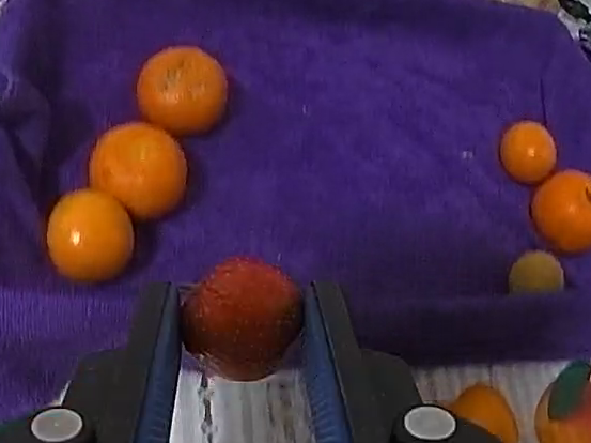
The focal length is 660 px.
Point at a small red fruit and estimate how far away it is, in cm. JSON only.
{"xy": [246, 309], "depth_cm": 11.6}
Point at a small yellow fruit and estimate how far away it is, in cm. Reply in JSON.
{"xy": [537, 271], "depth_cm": 26.9}
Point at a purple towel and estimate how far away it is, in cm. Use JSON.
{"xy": [353, 155], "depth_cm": 31.7}
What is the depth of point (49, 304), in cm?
20.0
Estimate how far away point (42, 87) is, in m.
0.286
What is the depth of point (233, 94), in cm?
32.6
